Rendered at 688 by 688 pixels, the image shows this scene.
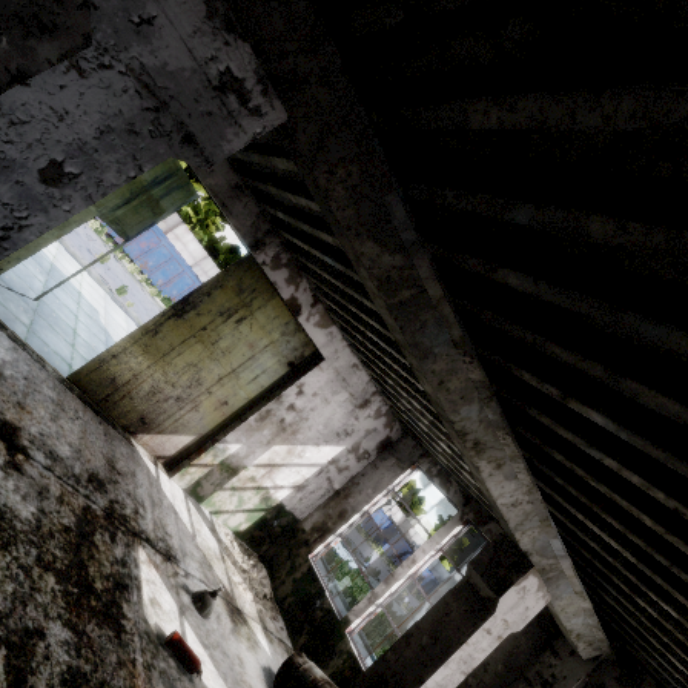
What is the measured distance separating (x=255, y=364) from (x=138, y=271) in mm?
18414

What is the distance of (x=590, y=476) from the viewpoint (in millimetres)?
3920

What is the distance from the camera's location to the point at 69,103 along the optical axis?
2.26 metres

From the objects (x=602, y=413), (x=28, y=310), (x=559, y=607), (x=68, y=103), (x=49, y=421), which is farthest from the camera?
(x=28, y=310)

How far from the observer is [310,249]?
7.59 m

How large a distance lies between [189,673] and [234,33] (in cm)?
687

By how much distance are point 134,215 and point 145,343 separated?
262cm

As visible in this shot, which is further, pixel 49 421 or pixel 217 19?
pixel 49 421

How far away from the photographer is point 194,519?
994cm

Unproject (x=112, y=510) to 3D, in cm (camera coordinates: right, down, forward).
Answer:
(-324, 234, 740)

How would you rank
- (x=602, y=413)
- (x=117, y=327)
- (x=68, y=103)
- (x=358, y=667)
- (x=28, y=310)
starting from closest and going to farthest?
1. (x=68, y=103)
2. (x=602, y=413)
3. (x=358, y=667)
4. (x=28, y=310)
5. (x=117, y=327)

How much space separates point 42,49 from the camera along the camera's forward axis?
6967mm

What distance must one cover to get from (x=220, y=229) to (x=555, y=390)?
42.2m

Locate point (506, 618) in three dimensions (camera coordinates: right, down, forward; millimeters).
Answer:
(1830, 3045, 5544)

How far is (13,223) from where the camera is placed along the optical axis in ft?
7.74

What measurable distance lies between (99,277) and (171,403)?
10199mm

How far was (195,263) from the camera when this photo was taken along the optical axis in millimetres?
35577

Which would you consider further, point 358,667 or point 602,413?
point 358,667

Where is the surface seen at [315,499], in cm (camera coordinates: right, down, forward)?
(-62, 370, 1210)

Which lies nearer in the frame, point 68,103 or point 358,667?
point 68,103

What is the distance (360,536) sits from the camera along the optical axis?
37.9 metres

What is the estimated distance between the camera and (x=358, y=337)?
9.15 metres

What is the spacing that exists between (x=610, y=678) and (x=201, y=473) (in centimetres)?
788
